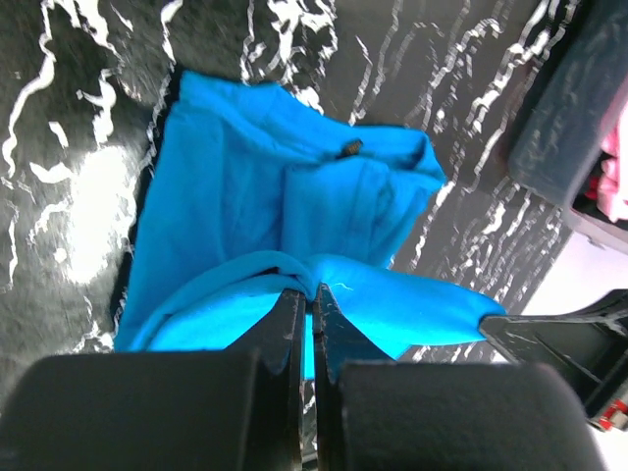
Range to the spot at (78, 51)?
The depth is 7 in.
For the log: distance between the spot at (78, 51) and the spot at (523, 249)?
approx 22 in
What depth does the camera see the spot at (463, 203) at?
16 in from the camera.
I'd like the distance from the camera to the spot at (582, 114).
Looks like 14 in.
I want the depth gap: how far behind the spot at (298, 336) is the spot at (500, 122)?
by 11 in
Which is the closer of the two, the spot at (523, 249) or the spot at (133, 263)?
The spot at (133, 263) is closer.
Measure how far the spot at (463, 203) and the spot at (582, 114) are from each other.
About 5 in.
